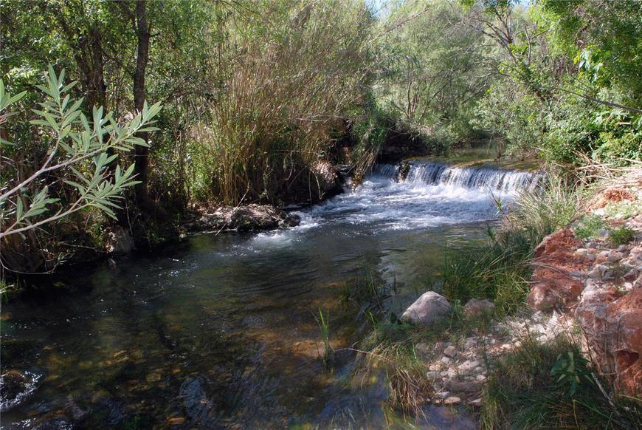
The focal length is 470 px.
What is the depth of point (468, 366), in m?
3.305
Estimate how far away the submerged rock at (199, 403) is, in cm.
346.8
